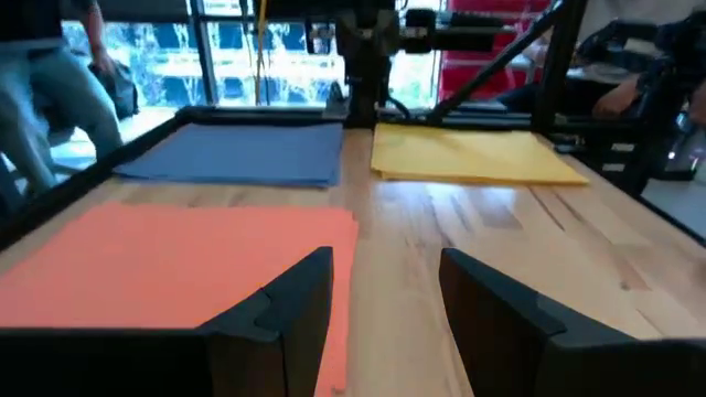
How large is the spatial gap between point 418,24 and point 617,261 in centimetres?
39.7

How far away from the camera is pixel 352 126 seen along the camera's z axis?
2.356ft

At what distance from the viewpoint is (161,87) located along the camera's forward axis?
3053 millimetres

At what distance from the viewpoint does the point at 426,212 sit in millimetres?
418

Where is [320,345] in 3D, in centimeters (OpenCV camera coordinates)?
(-0.9, 3.5, 8.6)

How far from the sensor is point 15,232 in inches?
13.81

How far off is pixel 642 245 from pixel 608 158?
50.5 centimetres

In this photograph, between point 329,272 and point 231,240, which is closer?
point 329,272

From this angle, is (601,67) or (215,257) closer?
(215,257)

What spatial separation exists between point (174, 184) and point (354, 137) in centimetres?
31.4

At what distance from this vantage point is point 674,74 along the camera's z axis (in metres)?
0.690

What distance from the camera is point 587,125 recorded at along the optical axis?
75.0cm

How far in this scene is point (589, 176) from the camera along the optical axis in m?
0.540

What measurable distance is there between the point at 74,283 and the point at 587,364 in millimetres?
365

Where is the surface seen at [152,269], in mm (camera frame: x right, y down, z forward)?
(-179, 59, 312)

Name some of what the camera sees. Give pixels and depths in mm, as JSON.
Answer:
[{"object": "orange-red sheet", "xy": [167, 259], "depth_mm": 322}]

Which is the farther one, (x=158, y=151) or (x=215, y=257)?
(x=158, y=151)

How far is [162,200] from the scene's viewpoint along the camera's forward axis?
42.1 centimetres
